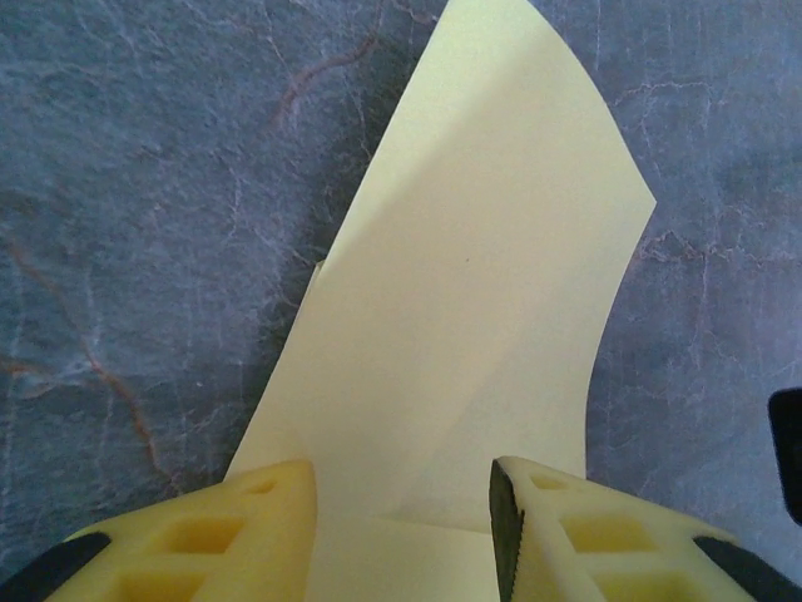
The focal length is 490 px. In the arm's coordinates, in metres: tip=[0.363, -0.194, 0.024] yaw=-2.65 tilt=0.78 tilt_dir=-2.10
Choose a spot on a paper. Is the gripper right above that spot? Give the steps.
Paper: at (439, 356)
Spot straight below the gripper: (366, 466)
Gap right in the picture ~ 0.021 m
Gap up in the picture ~ 0.020 m
Picture right, in the arm's axes = (cos(yaw), sin(yaw)) = (cos(-2.65), sin(-2.65)) = (-0.882, -0.472)
Picture up, in the arm's axes = (-sin(yaw), cos(yaw)) = (0.472, -0.882)
Move = gap right * picture right + gap up * picture up = 0.021 * (-0.882, -0.472) + 0.020 * (0.472, -0.882) = (-0.009, -0.028) m
Goal = tip + move = (0.363, -0.194) + (-0.009, -0.028) = (0.354, -0.222) m
Distance to move = sqrt((-0.009)**2 + (-0.028)**2) = 0.029 m
Lined up (within 0.02 m)? 0.029 >= 0.02, so no
